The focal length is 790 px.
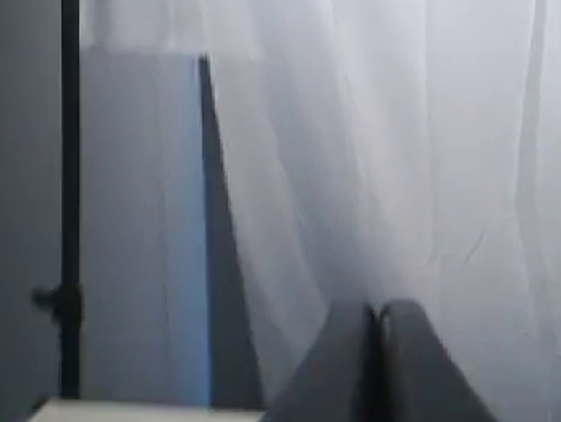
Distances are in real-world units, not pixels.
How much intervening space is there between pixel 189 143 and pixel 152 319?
0.286m

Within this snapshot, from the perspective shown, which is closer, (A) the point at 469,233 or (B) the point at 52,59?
(A) the point at 469,233

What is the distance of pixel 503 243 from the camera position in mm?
872

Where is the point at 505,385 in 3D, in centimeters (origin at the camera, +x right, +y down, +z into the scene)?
(26.4, 20.5, 93.3)

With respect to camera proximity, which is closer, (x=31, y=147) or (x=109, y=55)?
(x=109, y=55)

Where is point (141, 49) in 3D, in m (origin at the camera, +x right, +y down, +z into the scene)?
(-0.166, -0.194, 0.968)

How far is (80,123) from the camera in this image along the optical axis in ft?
2.983

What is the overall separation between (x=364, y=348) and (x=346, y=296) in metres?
0.919

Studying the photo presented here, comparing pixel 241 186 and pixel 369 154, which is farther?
pixel 241 186

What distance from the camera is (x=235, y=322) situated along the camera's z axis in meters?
1.128

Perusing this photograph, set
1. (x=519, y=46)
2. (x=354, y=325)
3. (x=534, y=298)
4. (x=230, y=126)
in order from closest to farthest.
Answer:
(x=354, y=325) < (x=519, y=46) < (x=534, y=298) < (x=230, y=126)

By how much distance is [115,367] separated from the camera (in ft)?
4.207

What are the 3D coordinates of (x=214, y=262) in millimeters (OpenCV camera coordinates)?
(-88, 69, 1100)

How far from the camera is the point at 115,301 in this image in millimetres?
1252

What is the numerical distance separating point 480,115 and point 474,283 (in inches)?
7.80

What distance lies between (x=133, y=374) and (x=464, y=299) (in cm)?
58.2

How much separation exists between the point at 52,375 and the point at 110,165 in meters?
0.340

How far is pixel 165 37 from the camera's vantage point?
96.1cm

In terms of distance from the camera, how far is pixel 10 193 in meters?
1.206

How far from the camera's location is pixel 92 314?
126.5 centimetres

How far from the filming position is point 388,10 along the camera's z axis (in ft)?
2.757

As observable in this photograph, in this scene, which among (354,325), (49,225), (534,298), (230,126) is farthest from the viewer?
(49,225)

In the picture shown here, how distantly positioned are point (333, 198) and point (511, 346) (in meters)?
0.270
